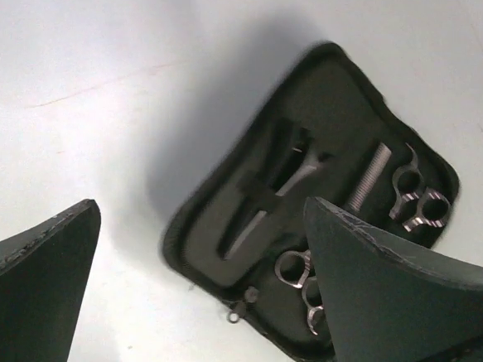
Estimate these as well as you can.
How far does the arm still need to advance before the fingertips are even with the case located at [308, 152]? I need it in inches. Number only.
3.9
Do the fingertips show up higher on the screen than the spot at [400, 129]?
no
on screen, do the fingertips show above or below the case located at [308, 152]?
below
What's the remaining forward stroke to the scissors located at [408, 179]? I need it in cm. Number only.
10.4
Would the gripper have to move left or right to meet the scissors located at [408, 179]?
right
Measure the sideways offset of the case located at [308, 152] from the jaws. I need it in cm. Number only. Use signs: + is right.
8.1
